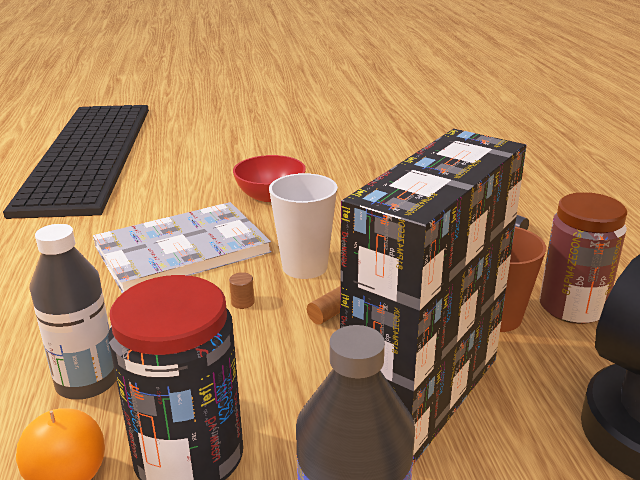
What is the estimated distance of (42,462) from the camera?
0.513 m

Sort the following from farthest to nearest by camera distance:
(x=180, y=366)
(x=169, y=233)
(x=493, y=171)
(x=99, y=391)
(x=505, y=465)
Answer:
(x=169, y=233) → (x=99, y=391) → (x=505, y=465) → (x=493, y=171) → (x=180, y=366)

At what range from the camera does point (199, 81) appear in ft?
4.937

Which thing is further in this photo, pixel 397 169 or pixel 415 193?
pixel 397 169

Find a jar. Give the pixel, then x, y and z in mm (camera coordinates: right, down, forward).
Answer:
[177,378], at (-98, 95, 481)

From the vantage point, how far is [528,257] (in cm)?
72.7

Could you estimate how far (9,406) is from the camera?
632 millimetres

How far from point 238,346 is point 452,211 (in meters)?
0.310

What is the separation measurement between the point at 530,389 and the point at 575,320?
0.119 metres

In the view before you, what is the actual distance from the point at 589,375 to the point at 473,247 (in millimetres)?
222

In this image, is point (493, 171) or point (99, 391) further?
point (99, 391)

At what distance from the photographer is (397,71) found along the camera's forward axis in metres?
1.558

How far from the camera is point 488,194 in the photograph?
53.1 cm

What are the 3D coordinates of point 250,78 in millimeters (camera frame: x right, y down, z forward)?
(-151, -350, 1521)

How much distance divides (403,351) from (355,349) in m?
0.142

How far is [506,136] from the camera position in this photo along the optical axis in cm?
120.6

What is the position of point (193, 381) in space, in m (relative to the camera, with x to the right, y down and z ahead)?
(-0.088, 0.098, 0.487)

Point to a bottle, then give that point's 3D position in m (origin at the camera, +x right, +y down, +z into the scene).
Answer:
[71,316], at (-0.211, 0.065, 0.596)

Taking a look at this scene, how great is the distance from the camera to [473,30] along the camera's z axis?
74.63 inches
